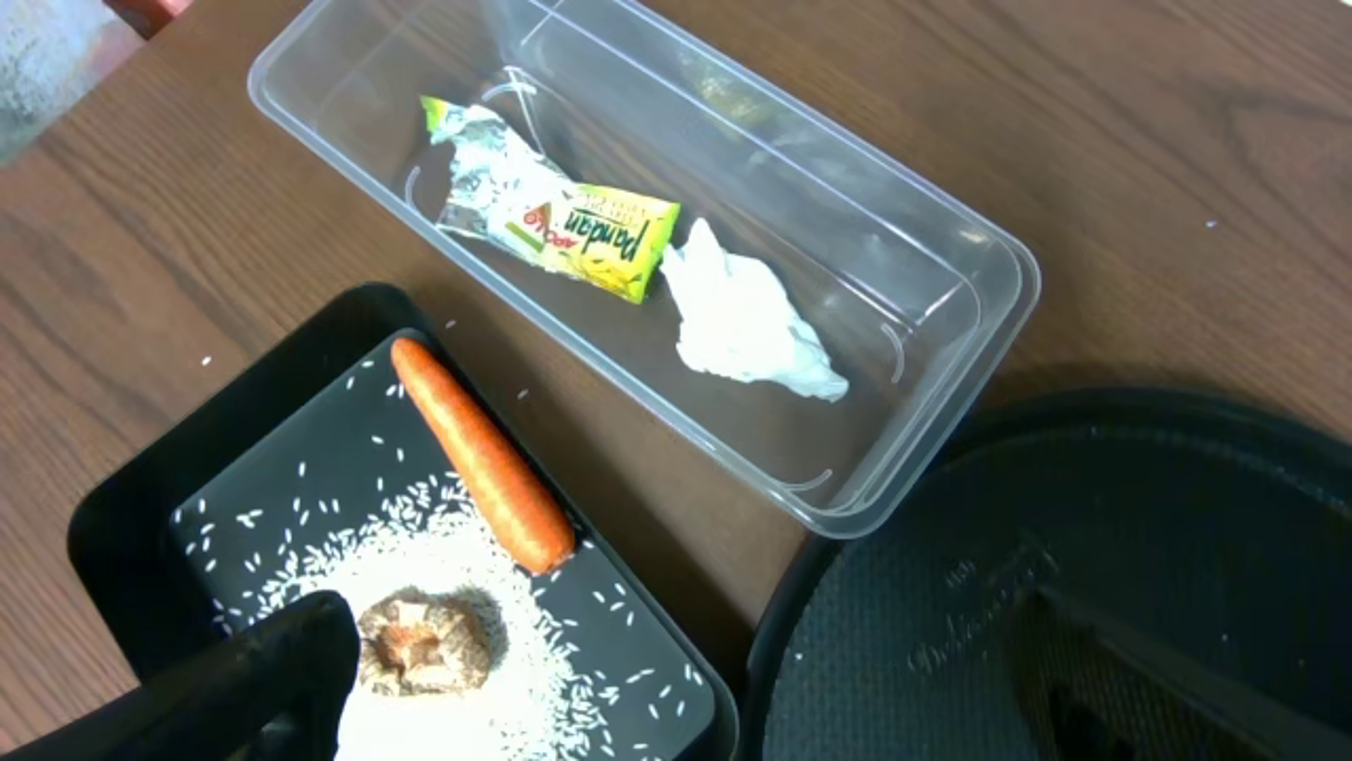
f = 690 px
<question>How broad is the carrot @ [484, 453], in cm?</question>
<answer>2.8 cm</answer>
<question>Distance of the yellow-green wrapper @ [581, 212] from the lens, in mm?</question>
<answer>351 mm</answer>
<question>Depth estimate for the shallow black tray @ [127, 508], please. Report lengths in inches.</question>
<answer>12.8 in</answer>
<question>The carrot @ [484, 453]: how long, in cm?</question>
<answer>13.3 cm</answer>
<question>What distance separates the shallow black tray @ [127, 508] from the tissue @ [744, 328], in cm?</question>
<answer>30.6 cm</answer>
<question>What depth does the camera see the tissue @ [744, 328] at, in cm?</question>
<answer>31.6 cm</answer>
